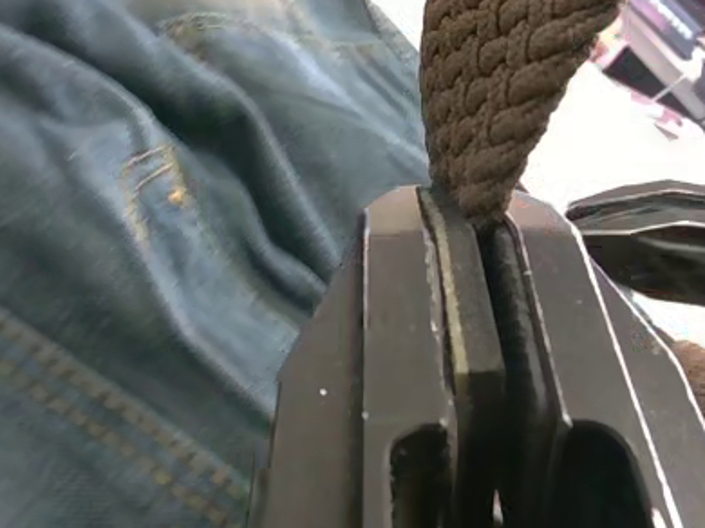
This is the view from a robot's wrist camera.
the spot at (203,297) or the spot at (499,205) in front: The spot at (499,205).
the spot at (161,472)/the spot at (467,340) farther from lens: The spot at (161,472).
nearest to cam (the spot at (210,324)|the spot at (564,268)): The spot at (564,268).
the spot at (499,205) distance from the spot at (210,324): 5in.
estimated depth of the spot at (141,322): 6in.
